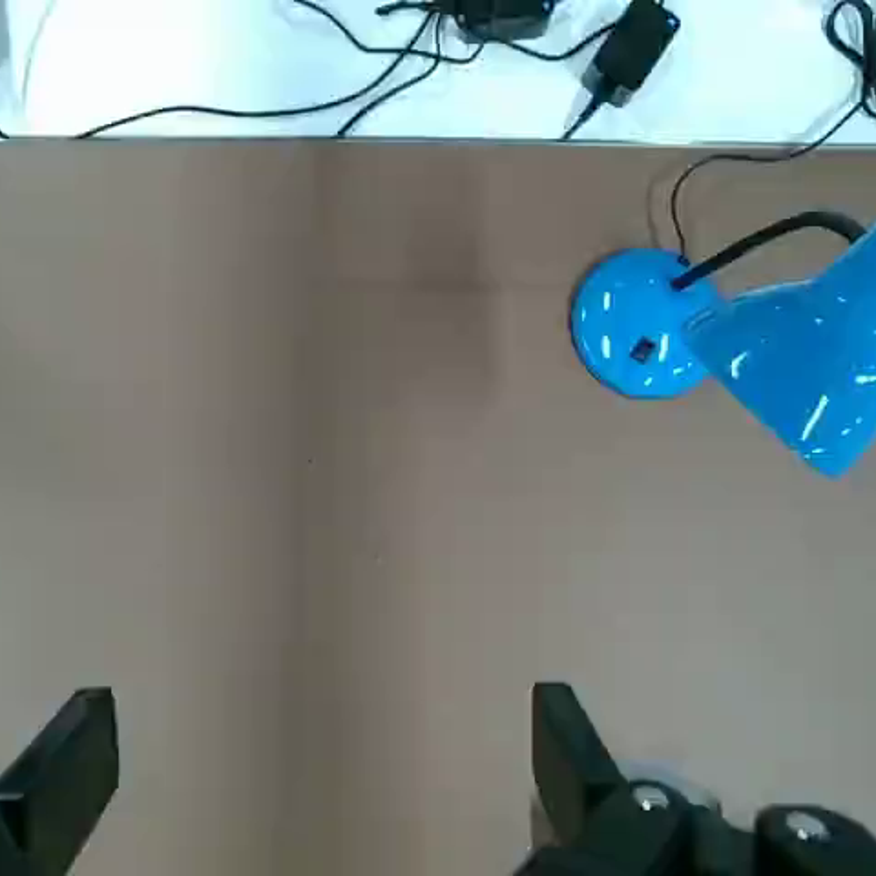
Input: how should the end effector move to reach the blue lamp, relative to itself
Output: right by 20.7 centimeters, up by 7.4 centimeters and forward by 17.3 centimeters
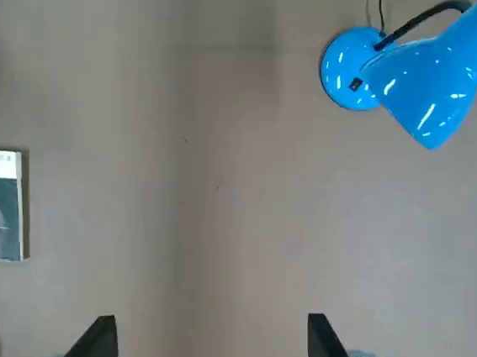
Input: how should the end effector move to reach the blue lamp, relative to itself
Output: right by 16.5 centimeters, up by 14.1 centimeters and forward by 12.5 centimeters
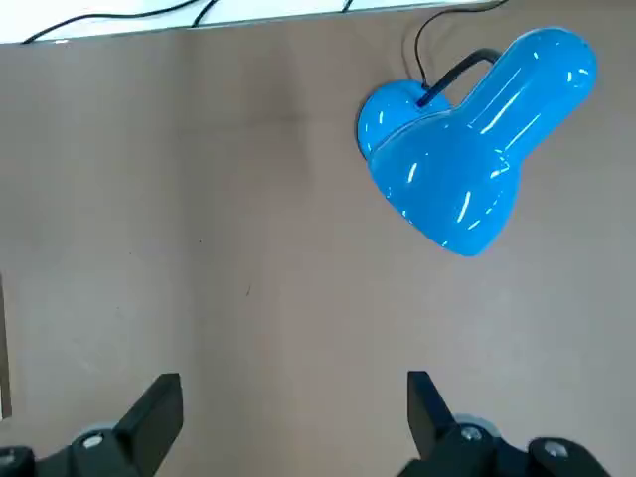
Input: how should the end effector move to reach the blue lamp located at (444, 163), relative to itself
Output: right by 8.3 centimeters, up by 9.1 centimeters and forward by 8.3 centimeters
